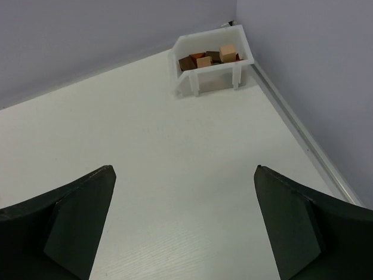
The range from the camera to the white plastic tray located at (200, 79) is 20in.
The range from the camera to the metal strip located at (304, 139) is 18in.
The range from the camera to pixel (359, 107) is 14in.
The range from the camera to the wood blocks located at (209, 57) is 20in.
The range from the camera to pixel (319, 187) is 16in.
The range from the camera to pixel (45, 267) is 3in.
